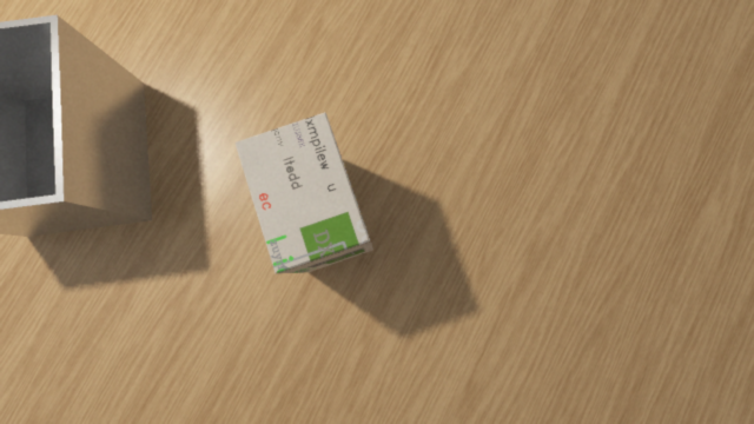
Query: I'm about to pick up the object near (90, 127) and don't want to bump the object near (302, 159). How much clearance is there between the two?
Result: About 9 cm
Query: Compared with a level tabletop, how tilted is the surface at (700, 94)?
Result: About 0 deg
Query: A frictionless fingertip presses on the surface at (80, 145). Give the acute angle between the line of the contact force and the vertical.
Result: About 90 deg
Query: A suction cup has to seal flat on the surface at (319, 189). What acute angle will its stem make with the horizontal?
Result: About 90 deg
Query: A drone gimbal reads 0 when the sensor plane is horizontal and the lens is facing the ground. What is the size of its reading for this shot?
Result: About 8 deg
